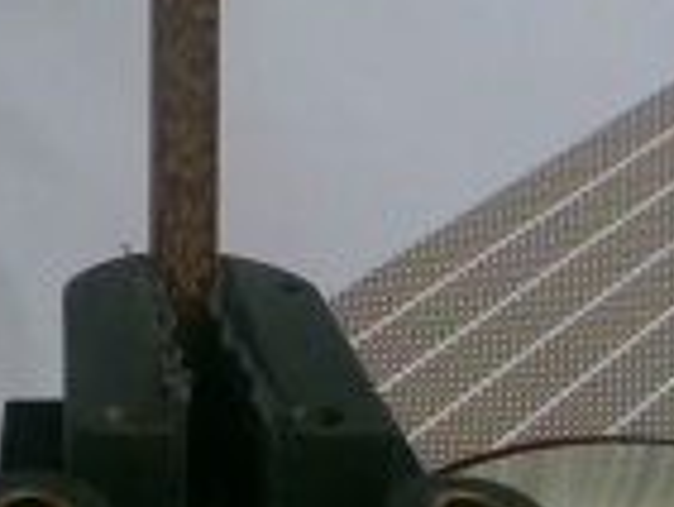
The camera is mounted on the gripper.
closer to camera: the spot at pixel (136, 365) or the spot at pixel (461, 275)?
The spot at pixel (136, 365).
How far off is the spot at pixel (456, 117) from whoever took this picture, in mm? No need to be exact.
307 millimetres.
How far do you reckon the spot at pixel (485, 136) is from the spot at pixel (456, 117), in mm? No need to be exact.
10 millimetres.
